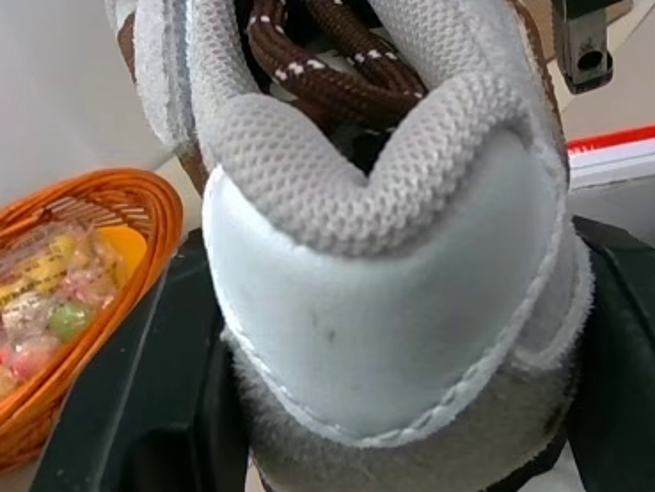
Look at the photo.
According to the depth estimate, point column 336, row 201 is 5.8 cm from the camera.
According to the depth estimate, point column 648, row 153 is 28.2 cm from the camera.
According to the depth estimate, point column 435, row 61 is 7.0 cm from the camera.
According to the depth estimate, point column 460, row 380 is 6.3 cm from the camera.
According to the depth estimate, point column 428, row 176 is 5.7 cm from the camera.
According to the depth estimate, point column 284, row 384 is 6.6 cm from the camera.
